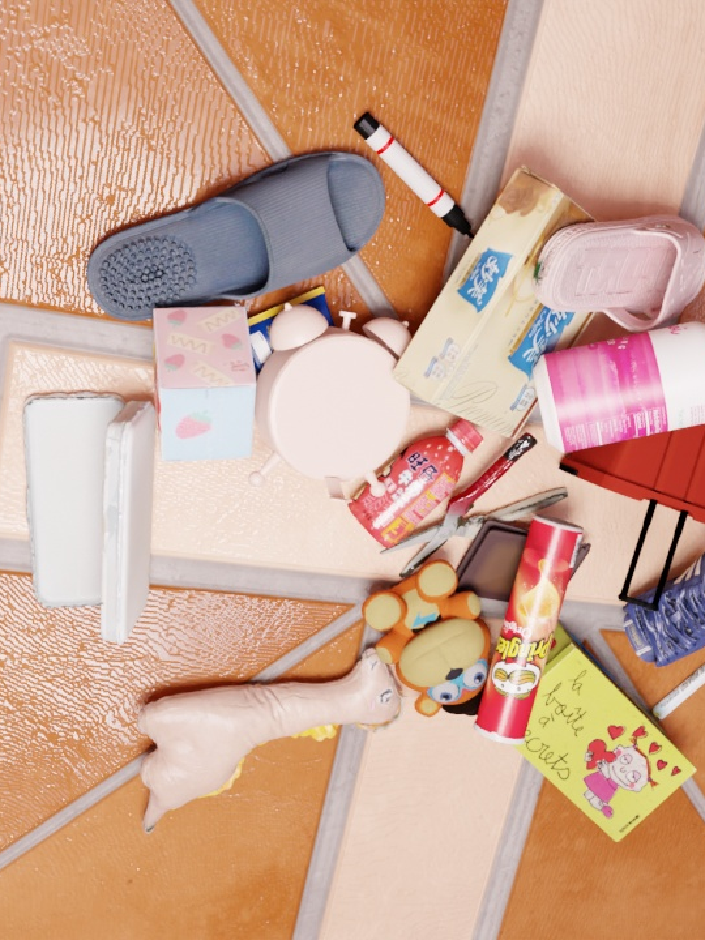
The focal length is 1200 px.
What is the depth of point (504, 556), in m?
1.182
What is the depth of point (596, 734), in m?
1.211
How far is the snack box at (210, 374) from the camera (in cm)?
100.4
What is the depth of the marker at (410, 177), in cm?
104.4
